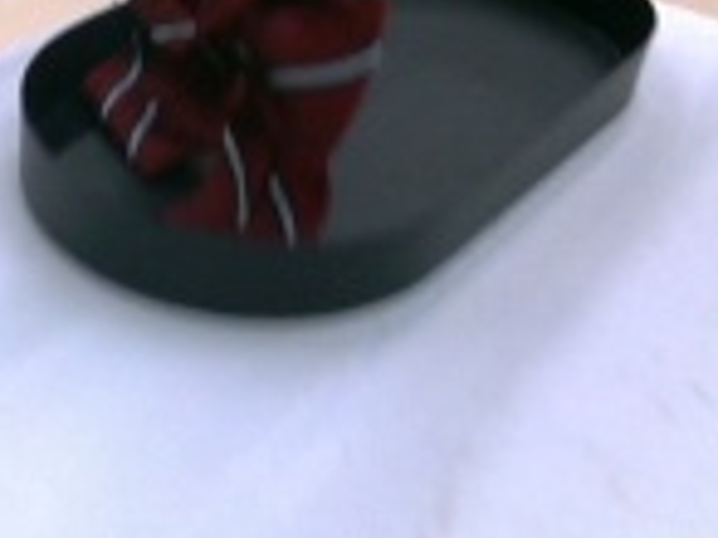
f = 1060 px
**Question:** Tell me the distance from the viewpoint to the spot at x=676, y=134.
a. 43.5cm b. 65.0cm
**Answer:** a

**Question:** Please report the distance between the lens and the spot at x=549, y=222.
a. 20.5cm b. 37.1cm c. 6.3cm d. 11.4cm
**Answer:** b

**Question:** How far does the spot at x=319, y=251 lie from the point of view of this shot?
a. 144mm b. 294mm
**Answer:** b

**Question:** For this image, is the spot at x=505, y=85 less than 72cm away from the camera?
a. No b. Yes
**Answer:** b

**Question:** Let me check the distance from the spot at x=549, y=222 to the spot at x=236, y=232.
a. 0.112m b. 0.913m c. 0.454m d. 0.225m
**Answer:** a

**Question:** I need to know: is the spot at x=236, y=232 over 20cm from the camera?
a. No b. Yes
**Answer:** b

